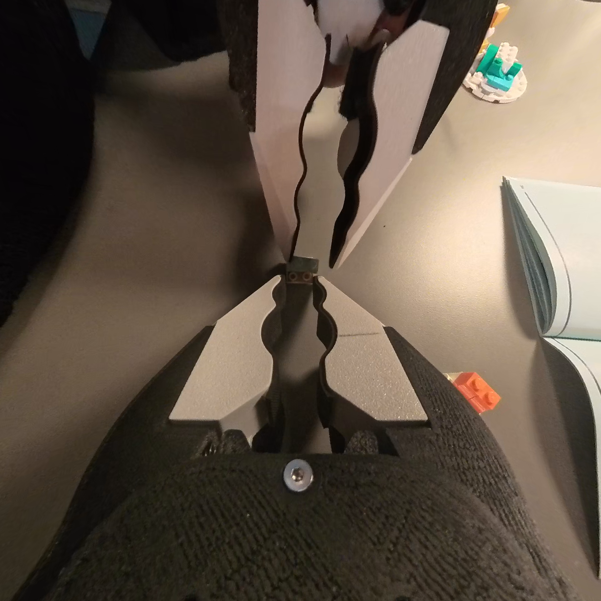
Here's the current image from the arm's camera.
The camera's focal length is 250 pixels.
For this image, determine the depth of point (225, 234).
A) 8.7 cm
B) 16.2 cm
B

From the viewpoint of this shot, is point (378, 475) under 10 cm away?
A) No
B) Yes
B

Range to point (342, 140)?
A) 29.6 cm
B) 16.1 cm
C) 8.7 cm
B

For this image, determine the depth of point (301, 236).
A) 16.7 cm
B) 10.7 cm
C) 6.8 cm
A

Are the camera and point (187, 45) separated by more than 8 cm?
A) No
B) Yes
B

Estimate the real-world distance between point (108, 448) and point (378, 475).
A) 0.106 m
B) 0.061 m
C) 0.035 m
B

